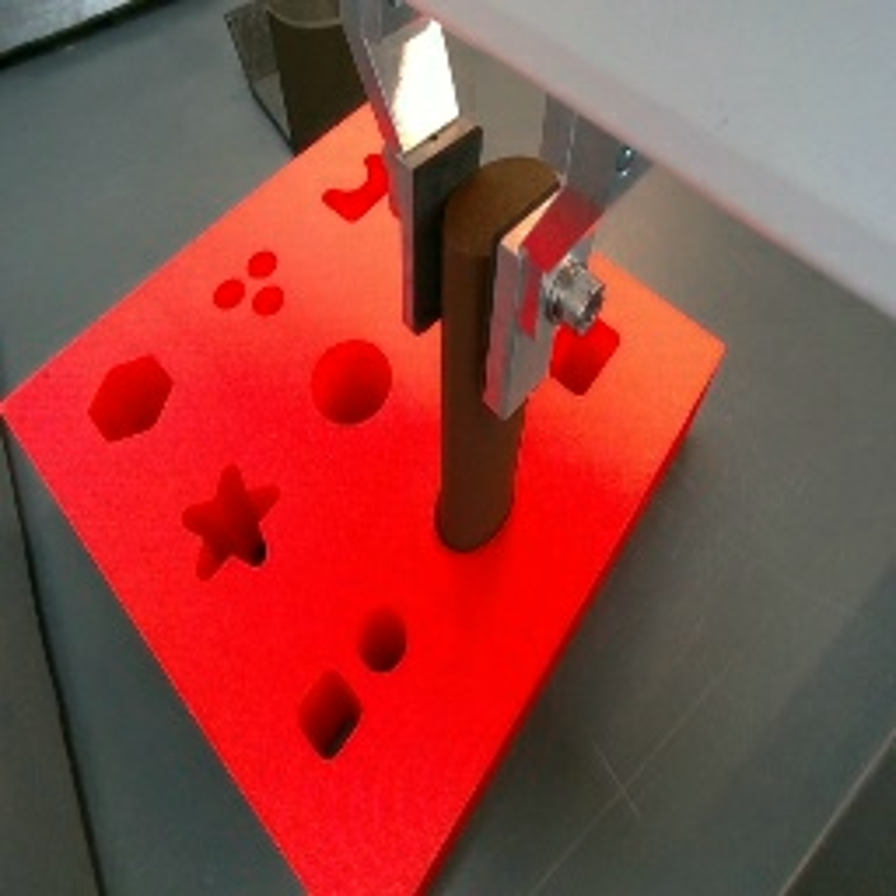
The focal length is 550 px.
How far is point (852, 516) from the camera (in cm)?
26.2
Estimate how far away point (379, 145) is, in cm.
31.1
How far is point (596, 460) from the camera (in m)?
0.22
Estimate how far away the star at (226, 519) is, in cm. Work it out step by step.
Actual span: about 2.9 cm
Edge pixels: (192, 528), (267, 510)
Apparent span = sqrt((267 - 192)^2 + (528 - 510)^2) = 77 px
Depth = focal length * actual span / apparent span = 550 * 2.9 / 77 = 20.7 cm
